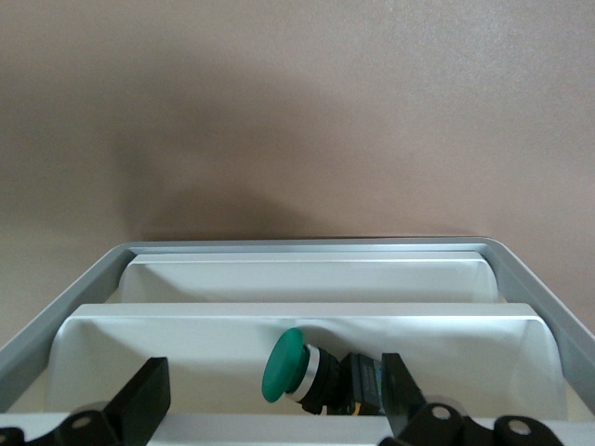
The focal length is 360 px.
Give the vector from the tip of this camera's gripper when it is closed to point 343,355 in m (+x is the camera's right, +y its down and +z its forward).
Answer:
(0.034, 0.009, 0.034)

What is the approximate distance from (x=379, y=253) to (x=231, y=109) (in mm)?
138

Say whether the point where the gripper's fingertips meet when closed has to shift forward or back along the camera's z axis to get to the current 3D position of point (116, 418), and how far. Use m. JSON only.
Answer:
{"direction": "back", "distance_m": 0.053}

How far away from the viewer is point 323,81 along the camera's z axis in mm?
219

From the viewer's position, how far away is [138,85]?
228 millimetres

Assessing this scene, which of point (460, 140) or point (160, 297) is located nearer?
point (460, 140)

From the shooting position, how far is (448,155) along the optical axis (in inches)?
9.21

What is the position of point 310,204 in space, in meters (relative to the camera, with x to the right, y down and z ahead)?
(0.007, -0.016, 0.257)

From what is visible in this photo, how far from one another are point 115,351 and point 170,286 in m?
0.07

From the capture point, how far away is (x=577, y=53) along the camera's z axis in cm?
20.2

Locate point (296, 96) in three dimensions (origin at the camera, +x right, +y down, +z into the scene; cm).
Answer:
(-0.3, -8.2, 22.4)

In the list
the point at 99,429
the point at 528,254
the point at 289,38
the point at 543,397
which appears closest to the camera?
the point at 99,429

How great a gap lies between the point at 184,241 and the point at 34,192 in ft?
0.38

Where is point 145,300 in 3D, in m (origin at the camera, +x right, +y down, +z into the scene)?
(-0.112, 0.053, 0.260)

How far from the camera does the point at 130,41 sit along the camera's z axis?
21.7 centimetres

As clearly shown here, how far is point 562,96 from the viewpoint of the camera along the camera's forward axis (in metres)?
0.21

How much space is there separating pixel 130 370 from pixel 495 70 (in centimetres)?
27.7

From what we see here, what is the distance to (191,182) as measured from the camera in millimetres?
256

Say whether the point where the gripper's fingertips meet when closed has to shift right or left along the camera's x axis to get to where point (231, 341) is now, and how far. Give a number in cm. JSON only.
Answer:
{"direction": "left", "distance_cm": 2.7}

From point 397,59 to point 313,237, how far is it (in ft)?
0.43

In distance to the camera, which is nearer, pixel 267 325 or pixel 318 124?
pixel 267 325

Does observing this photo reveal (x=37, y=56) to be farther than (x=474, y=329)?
Yes

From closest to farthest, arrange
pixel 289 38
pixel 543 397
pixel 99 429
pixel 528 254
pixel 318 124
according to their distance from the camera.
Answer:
pixel 99 429, pixel 543 397, pixel 289 38, pixel 318 124, pixel 528 254

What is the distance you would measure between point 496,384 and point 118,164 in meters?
0.28

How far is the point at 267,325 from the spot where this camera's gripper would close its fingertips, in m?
0.03

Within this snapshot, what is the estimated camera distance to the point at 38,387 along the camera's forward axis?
18.4cm

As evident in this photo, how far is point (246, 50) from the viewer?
0.704 feet
